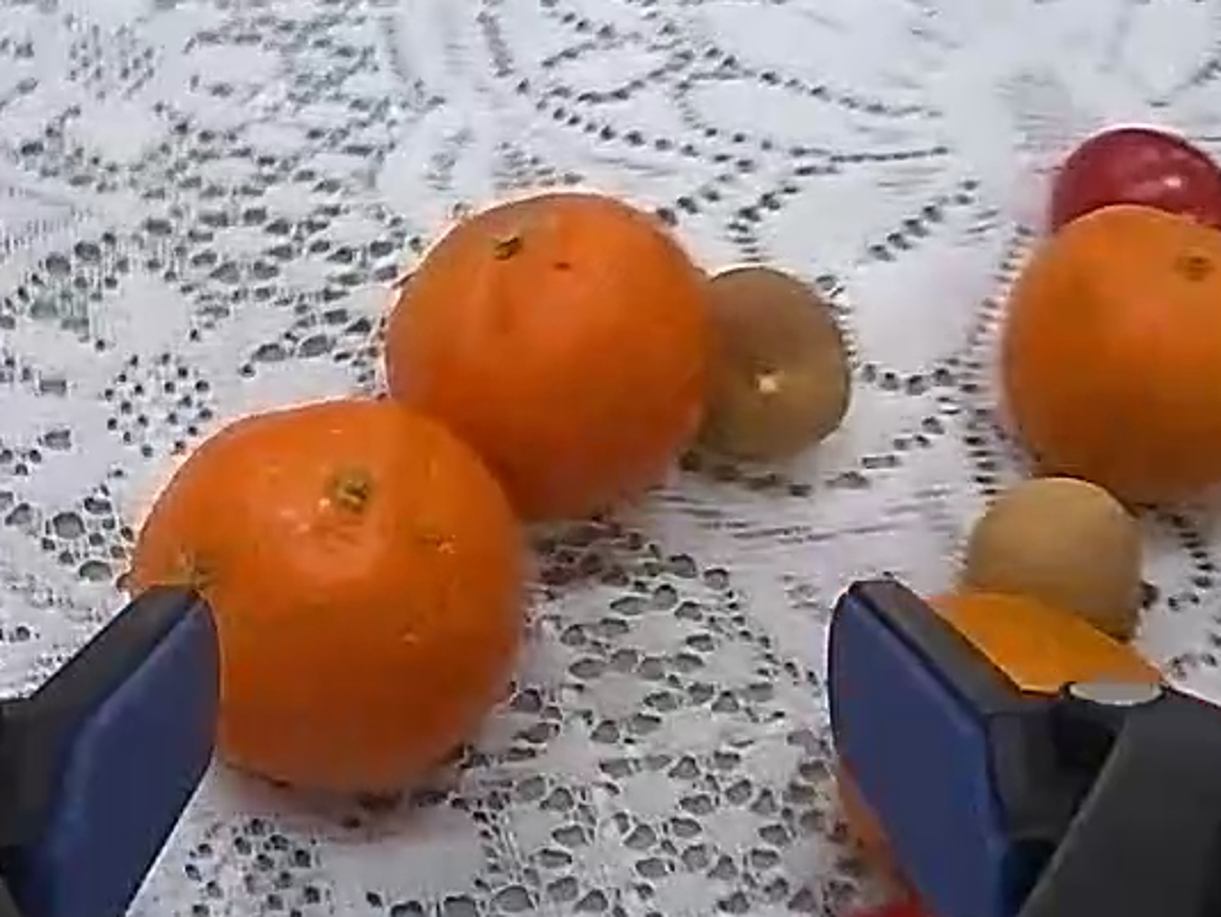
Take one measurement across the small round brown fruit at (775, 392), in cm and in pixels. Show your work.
Actual size: about 2.7 cm
Edge pixels: (770, 462), (785, 273)
Size in pixels = sqrt((785 - 770)^2 + (462 - 273)^2) = 190 px
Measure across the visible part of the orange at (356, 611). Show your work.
Actual size: about 4.6 cm
Edge pixels: (251, 418), (439, 763)
Size in pixels = sqrt((439 - 251)^2 + (763 - 418)^2) = 393 px
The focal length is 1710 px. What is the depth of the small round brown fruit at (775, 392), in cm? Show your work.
Depth = focal length * actual size / size in pixels = 1710 * 2.7 / 190 = 24.3 cm
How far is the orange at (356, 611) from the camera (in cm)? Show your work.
Depth = focal length * actual size / size in pixels = 1710 * 4.6 / 393 = 20.0 cm
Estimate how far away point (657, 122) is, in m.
0.301
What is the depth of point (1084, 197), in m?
0.281
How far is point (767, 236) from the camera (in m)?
0.286
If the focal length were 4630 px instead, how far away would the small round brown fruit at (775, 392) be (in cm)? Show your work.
Depth = focal length * actual size / size in pixels = 4630 * 2.7 / 190 = 65.8 cm
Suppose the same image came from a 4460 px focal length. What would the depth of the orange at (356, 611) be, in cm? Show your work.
Depth = focal length * actual size / size in pixels = 4460 * 4.6 / 393 = 52.2 cm
